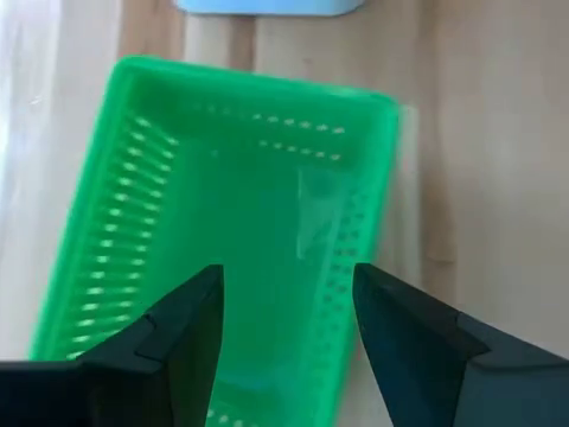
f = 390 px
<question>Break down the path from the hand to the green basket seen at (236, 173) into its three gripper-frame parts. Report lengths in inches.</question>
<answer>left by 0.9 inches, then up by 0.3 inches, then forward by 4.1 inches</answer>
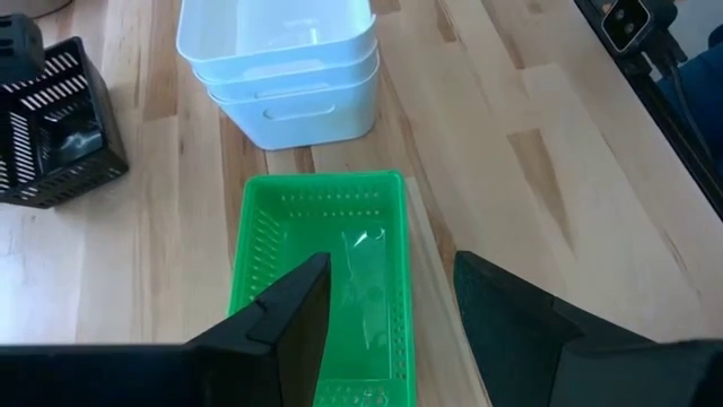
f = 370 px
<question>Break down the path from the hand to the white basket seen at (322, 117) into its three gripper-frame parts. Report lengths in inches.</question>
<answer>left by 1.8 inches, then up by 0.8 inches, then forward by 8.6 inches</answer>
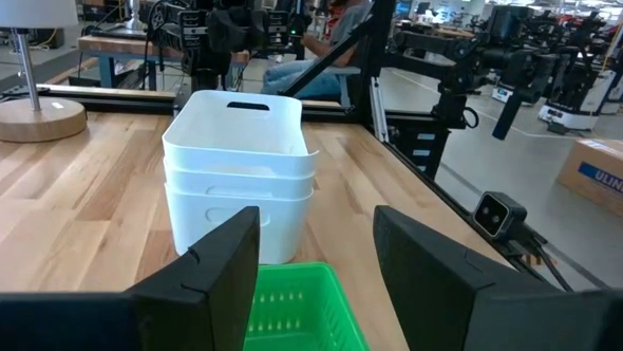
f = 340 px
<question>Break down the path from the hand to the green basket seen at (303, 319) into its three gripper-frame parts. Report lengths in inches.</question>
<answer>left by 0.0 inches, then down by 5.6 inches, then forward by 4.1 inches</answer>
